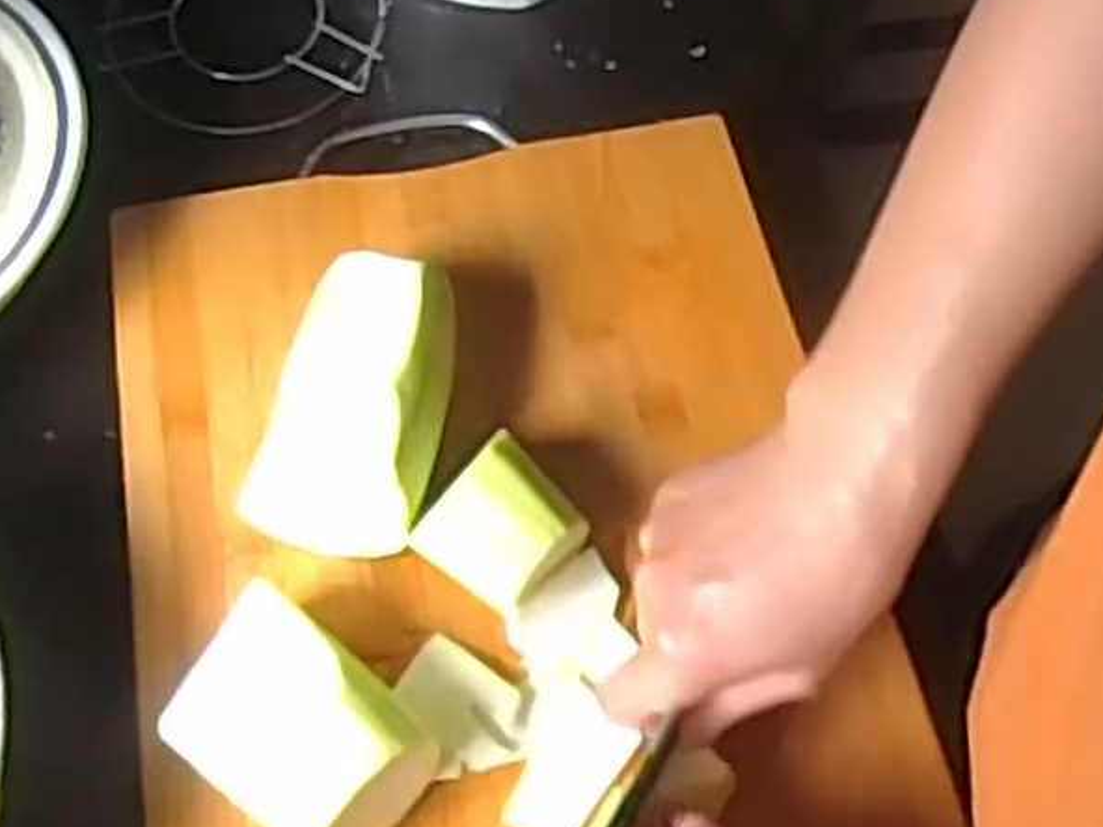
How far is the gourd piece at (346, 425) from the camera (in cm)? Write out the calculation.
Edges: (416, 258), (316, 555)
Physical size ≈ 12.4 cm
Size in pixels = sqrt((416 - 316)^2 + (555 - 258)^2) = 313 px
Focal length ≈ 1370 px
Distance = focal length * physical size / size in pixels = 1370 * 12.4 / 313 = 54.3 cm
